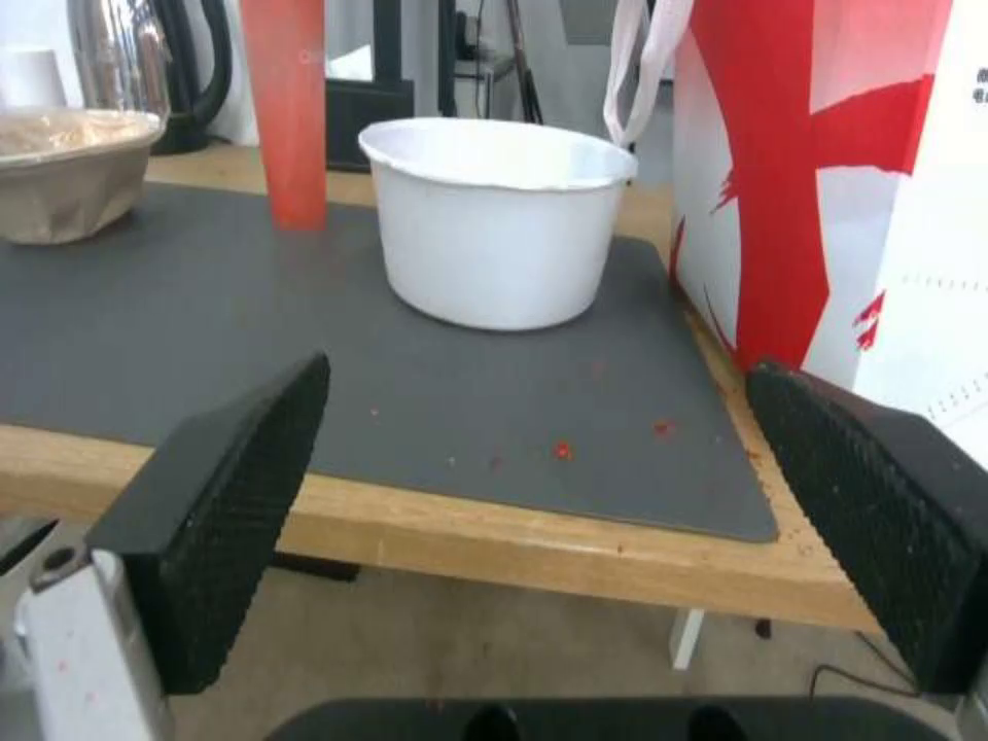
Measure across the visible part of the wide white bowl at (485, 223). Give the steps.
Actual size ≈ 17.7 cm
Edges: (379, 214), (611, 235)
Apparent size = sqrt((611 - 379)^2 + (235 - 214)^2) = 233 px
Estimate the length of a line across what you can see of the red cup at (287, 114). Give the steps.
Actual size ≈ 6.4 cm
Edges: (256, 115), (324, 114)
Apparent size = sqrt((324 - 256)^2 + (115 - 114)^2) = 68 px
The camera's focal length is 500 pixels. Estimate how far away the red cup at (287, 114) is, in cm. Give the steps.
Distance from the camera = focal length * actual size / apparent size = 500 * 6.4 / 68 = 47.1 cm
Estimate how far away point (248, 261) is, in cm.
45.3
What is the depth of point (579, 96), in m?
2.821
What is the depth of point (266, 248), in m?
0.479
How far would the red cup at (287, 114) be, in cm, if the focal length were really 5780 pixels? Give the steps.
Distance from the camera = focal length * actual size / apparent size = 5780 * 6.4 / 68 = 544.0 cm
